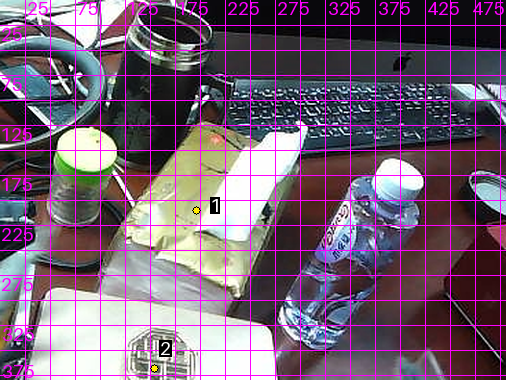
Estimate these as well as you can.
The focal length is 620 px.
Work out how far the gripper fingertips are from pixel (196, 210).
Roughly 396 millimeters.

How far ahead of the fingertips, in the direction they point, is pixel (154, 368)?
Roughly 179 millimeters.

